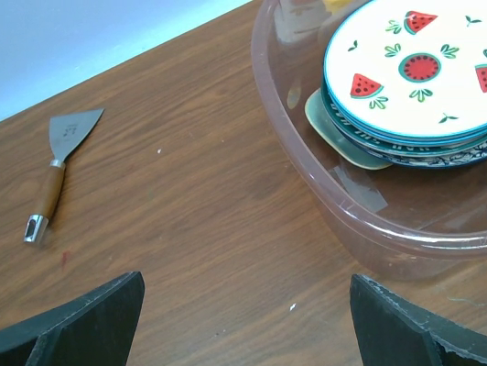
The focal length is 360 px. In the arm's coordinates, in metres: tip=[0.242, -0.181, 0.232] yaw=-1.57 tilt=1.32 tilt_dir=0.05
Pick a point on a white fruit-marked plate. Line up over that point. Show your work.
White fruit-marked plate: at (418, 69)
Spot straight below the gripper: (299, 351)
Gap right in the image ≈ 0.145 m
Gap up in the image ≈ 0.261 m
Image right, in the arm's axes = (cos(yaw), sin(yaw)) = (cos(-1.57), sin(-1.57)) = (0.001, -1.000)
Image up, in the arm's axes = (-sin(yaw), cos(yaw)) = (1.000, 0.001)
Move = gap right × image right + gap up × image up = 0.145 × (0.001, -1.000) + 0.261 × (1.000, 0.001) = (0.261, -0.145) m
Goal = tip + move = (0.242, -0.181) + (0.261, -0.145) = (0.503, -0.326) m
Distance to move = √(0.261² + (-0.145)²) = 0.299 m
Lined up before moving (within 0.02 m)? 0.299 ≥ 0.02, so no
